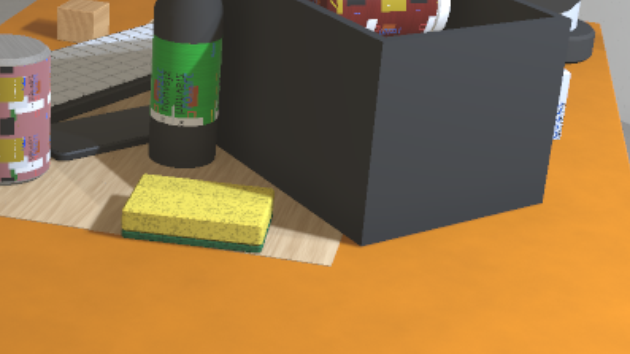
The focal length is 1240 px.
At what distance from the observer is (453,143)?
1.000 m

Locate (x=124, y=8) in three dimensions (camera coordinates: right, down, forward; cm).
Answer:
(-23.6, -20.9, 154.1)

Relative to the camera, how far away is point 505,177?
3.449 ft

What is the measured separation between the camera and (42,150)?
1.042 metres

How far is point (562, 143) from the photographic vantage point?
4.052ft

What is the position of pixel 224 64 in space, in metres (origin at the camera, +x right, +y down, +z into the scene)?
(-0.081, -0.102, 1.118)

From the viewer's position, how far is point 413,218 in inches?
39.60

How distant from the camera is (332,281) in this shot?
0.928 m

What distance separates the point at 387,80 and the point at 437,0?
191 mm

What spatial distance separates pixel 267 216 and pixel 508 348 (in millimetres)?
224

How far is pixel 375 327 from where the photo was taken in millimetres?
871

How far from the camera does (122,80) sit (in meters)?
1.250

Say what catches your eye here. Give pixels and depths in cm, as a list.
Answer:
- block [83, 19]: 138.7 cm
- phone [100, 134]: 113.4 cm
- sponge [199, 213]: 95.8 cm
- bottle [186, 46]: 105.3 cm
